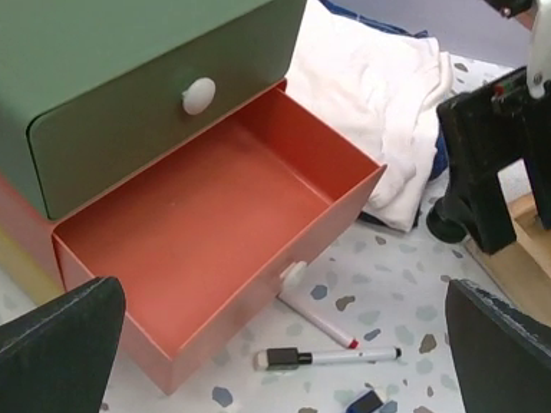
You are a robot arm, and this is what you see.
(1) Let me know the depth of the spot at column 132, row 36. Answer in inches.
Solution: Estimated at 10.5 inches.
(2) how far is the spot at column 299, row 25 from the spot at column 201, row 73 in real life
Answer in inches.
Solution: Straight line: 3.3 inches.
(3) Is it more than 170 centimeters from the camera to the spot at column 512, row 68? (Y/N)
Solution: N.
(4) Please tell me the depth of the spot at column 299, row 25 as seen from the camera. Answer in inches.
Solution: 13.6 inches, roughly.
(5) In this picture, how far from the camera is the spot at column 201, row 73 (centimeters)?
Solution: It's roughly 29.5 centimeters from the lens.
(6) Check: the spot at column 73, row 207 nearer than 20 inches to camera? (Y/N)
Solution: Y.
